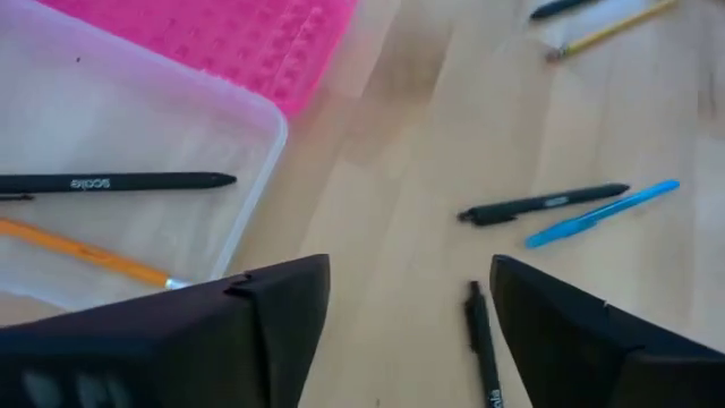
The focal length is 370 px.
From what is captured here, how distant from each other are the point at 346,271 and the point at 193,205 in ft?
0.318

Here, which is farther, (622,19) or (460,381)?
(622,19)

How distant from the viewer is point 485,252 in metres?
0.245

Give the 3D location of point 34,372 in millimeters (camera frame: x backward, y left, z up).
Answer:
(-36, 32, -16)

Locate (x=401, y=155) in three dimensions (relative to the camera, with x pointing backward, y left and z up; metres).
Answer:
(-0.253, -0.025, 0.035)

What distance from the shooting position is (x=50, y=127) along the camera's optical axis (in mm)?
205

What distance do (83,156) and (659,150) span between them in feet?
1.373

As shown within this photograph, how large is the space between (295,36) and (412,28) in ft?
0.308

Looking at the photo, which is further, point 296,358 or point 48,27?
point 48,27

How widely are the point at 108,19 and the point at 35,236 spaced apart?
13.8 centimetres

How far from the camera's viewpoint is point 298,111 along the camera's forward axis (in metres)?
0.243

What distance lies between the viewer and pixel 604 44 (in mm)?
327

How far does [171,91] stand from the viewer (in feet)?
0.740

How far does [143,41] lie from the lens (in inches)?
8.98

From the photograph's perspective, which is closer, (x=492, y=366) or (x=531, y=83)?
(x=492, y=366)

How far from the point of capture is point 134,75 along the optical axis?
0.733ft

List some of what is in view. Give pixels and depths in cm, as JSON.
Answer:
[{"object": "black pen", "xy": [114, 183], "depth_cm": 19.8}, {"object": "orange pencil", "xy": [85, 255], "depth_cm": 19.1}]

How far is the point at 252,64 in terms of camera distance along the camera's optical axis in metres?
0.239
